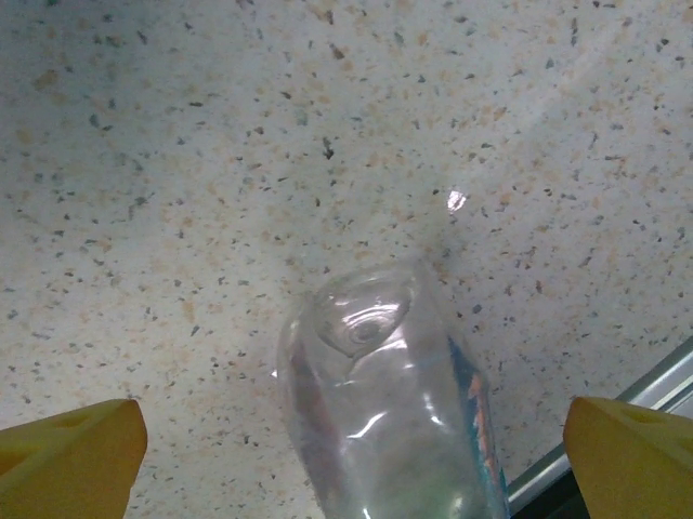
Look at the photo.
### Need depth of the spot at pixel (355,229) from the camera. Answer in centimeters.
The camera is 13.4 cm from the spot at pixel (355,229).

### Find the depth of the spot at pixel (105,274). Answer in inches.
It's about 5.2 in away.

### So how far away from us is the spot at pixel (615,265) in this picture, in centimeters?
I'd estimate 14.8 cm.

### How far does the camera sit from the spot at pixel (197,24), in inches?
About 4.3 in.

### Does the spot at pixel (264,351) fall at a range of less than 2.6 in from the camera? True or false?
False.

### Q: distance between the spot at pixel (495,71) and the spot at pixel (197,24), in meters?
0.083 m

